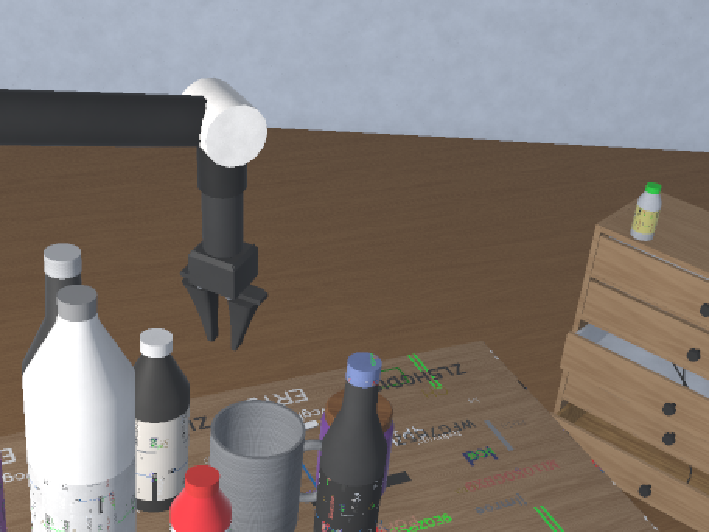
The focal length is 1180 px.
So how far away from us is the spot at (597, 265) in this picture in cm? Round it.
244
How far apart, point to point, are the spot at (3, 350) and the spot at (597, 265) in cm? Round it.
137
How far is the spot at (201, 472) from me, looking through this camera in cm? Round it.
105
quick check: the spot at (101, 501) or the spot at (3, 350) closer to cam?
spot at (101, 501)
i need the depth for the spot at (10, 475)
Answer in cm. Round it.
121
